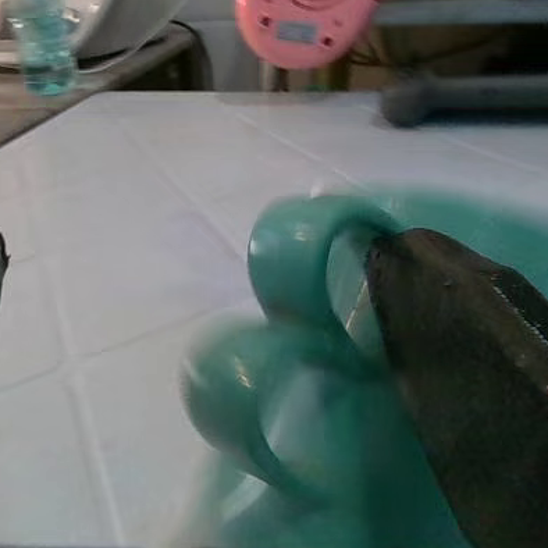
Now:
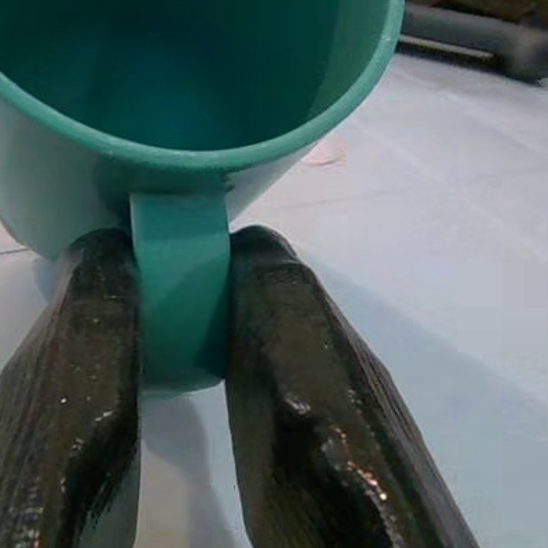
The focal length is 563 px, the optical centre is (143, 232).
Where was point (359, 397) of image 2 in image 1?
on the gripper
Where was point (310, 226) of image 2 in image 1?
hidden
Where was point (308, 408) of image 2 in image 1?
on the gripper
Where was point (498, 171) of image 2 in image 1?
out of view
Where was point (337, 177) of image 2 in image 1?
hidden
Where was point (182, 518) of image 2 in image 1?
out of view
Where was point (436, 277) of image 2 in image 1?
out of view
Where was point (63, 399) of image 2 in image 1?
on the gripper
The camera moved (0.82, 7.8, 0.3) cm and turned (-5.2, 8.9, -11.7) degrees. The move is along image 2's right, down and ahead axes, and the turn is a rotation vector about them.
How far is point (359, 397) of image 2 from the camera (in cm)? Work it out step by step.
Same point in image 1: it moves with the camera, so can't triangulate
Estimated depth ≈ 6.1 cm
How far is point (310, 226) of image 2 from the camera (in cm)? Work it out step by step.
Same point in image 1: hidden, so can't triangulate
Estimated depth ≈ 20.1 cm
